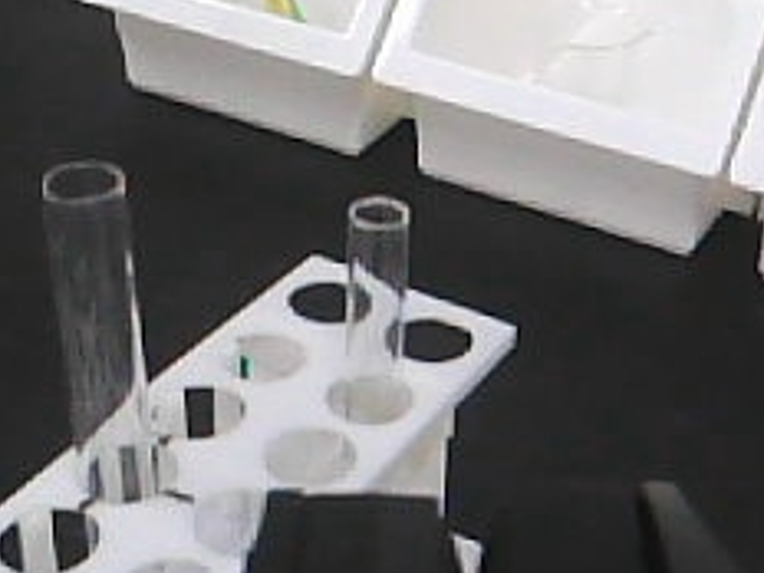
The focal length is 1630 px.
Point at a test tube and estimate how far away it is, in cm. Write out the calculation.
Location: (80, 192)
Endpoints: (61, 336), (139, 327)
Span in the image = √((139 - 61)² + (336 - 327)²) = 79 px
Physical span ≈ 1.8 cm
Depth = focal length · physical span / span in the image = 1630 · 1.8 / 79 = 37.1 cm
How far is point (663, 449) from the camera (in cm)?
59.6
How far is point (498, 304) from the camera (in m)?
0.674
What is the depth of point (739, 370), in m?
0.647
